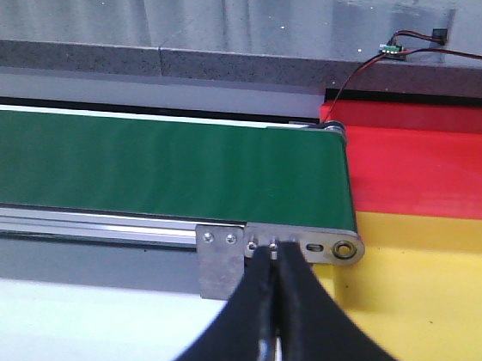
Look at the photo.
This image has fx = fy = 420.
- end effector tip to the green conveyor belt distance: 23.1 cm
